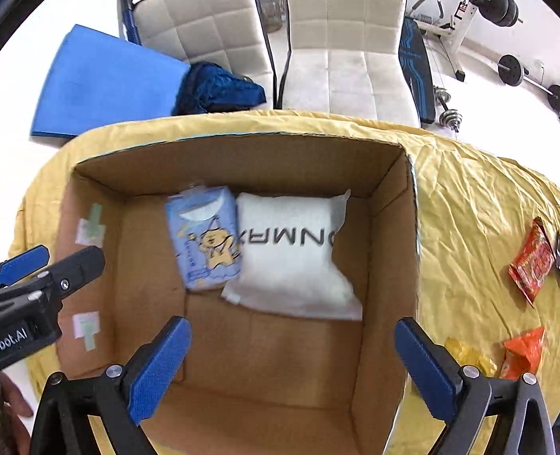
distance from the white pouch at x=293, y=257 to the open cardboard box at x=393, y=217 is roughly 0.09 metres
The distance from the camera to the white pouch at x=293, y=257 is 0.19 metres.
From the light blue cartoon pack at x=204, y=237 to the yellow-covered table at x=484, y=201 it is 0.34 metres.
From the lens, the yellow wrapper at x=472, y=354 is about 0.17 metres away.
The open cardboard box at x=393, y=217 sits 0.18 metres from the camera.
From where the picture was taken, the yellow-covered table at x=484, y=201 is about 0.23 metres away.
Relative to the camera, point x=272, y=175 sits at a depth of 0.22 metres.
